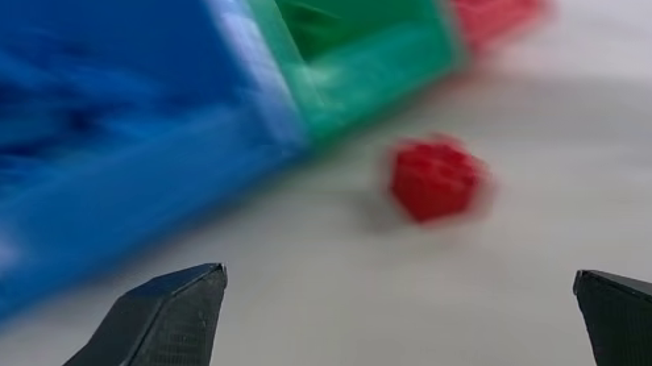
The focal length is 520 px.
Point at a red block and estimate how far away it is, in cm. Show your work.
Location: (435, 178)
Edge pixels: (389, 185), (487, 171)
Span in pixels = √((487 − 389)² + (185 − 171)²) = 99 px
Real span ≈ 4.0 cm
Depth = focal length × real span ÷ span in pixels = 520 × 4.0 ÷ 99 = 21.0 cm
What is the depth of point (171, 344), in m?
0.074
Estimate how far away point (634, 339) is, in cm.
8.2
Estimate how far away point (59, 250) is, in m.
0.133
